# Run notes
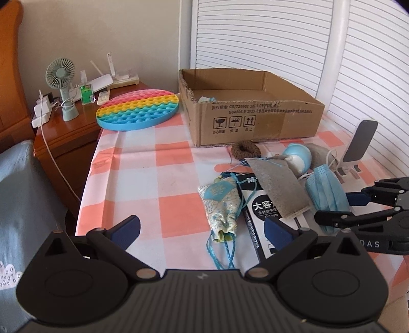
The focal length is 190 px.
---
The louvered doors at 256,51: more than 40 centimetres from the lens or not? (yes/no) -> Yes.
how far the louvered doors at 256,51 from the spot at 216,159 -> 59.3 centimetres.
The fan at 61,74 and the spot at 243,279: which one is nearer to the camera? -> The spot at 243,279.
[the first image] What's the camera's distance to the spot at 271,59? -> 58.2 centimetres.
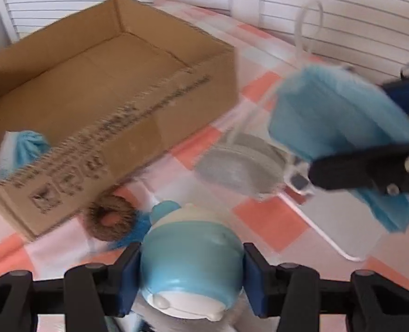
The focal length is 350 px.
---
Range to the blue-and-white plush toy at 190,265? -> 12.2 centimetres.
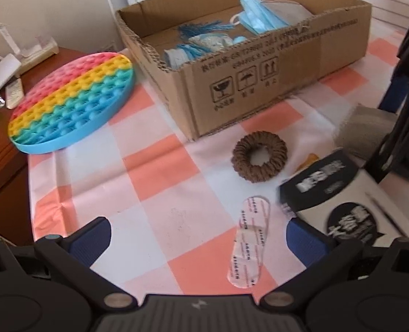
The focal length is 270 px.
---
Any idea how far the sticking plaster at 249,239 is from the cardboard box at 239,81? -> 12.6 centimetres.
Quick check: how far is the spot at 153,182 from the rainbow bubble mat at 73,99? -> 17.9 centimetres.
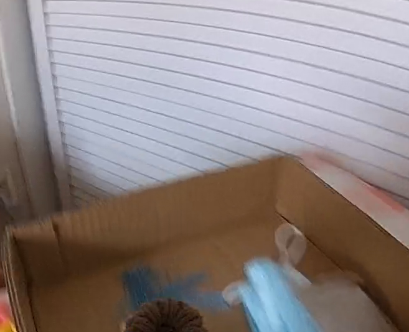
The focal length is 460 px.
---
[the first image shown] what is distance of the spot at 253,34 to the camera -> 58.1 centimetres.
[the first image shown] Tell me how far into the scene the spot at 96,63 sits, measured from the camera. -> 68.1 centimetres.
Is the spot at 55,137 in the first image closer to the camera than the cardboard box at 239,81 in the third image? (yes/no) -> No.
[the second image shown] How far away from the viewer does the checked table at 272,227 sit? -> 28.1 centimetres.
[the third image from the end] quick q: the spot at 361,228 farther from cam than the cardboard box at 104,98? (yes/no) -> No.
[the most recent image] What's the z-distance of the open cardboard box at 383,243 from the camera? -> 32.2 centimetres.
